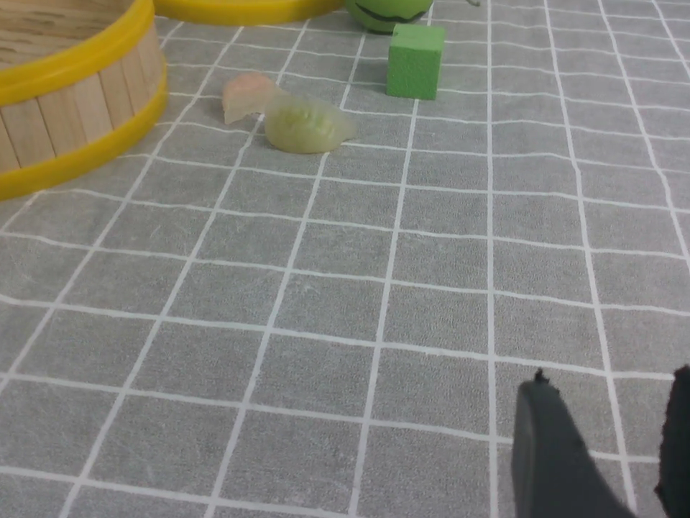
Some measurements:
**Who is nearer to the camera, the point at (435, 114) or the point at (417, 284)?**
The point at (417, 284).

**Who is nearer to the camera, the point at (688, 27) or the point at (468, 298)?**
The point at (468, 298).

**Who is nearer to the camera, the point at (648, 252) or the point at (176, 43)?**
The point at (648, 252).

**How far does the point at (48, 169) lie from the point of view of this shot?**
Approximately 14.1 inches.

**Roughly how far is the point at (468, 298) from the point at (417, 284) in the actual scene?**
Approximately 1.0 inches.

